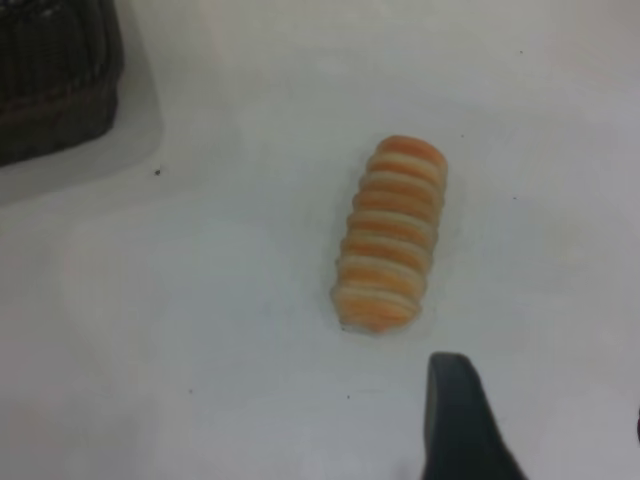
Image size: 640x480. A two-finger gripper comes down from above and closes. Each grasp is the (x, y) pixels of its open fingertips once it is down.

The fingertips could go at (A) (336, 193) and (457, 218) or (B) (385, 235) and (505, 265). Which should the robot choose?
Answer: A

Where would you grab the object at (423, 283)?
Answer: [[332, 224], [449, 250]]

